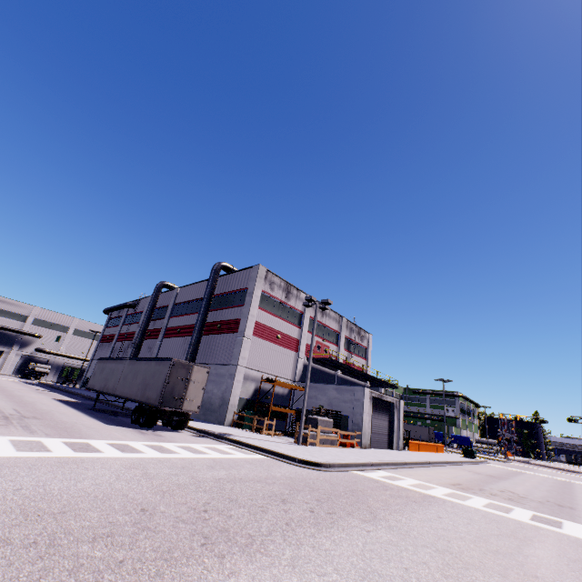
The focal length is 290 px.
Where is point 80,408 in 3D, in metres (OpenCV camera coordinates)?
(-15.29, 8.56, 21.14)

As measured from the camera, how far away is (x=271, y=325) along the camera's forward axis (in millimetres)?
29531

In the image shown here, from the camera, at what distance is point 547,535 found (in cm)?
852

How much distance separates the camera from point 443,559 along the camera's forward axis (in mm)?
5566

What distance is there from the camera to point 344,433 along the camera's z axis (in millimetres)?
22219

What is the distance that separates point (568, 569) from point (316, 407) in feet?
69.0

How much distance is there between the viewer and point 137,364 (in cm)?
2059

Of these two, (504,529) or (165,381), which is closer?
(504,529)

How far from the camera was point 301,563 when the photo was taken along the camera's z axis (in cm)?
454

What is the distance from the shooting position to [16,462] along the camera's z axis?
703 centimetres

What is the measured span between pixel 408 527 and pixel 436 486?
26.9ft

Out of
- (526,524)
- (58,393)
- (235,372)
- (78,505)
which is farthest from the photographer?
(58,393)

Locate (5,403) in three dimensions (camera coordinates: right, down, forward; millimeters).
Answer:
(-16938, 6651, 17234)

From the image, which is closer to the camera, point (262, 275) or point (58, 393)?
point (262, 275)

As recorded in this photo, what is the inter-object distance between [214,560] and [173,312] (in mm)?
37008

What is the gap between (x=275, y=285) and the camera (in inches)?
1208

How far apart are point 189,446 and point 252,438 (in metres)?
5.53

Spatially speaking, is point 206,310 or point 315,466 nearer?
point 315,466

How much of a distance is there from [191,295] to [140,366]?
1723cm

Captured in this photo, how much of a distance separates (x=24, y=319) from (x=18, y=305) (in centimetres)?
338

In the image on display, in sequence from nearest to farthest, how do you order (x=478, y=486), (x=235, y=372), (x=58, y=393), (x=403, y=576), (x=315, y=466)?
(x=403, y=576) → (x=315, y=466) → (x=478, y=486) → (x=235, y=372) → (x=58, y=393)

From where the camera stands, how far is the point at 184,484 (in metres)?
7.53

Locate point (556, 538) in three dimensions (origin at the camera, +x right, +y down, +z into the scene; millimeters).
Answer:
(7544, 7052, 8281)
